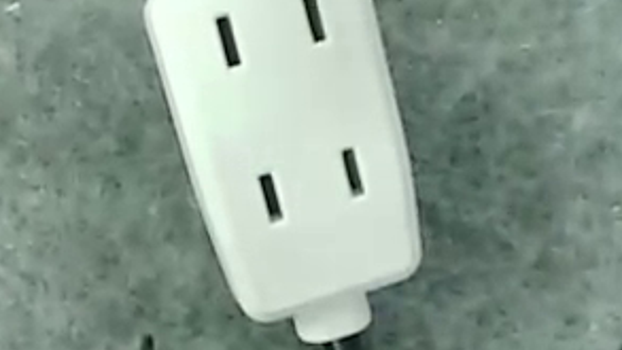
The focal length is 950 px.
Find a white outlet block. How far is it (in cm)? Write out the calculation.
Location: (287, 130)
Endpoints: (189, 178), (400, 120)
Apparent size = sqrt((400 - 189)^2 + (178 - 120)^2) = 219 px
True size: about 3.0 cm
Distance from the camera = focal length * true size / apparent size = 950 * 3.0 / 219 = 13.0 cm
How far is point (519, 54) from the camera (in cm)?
15.7
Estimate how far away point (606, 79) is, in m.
0.16
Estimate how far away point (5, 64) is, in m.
0.15
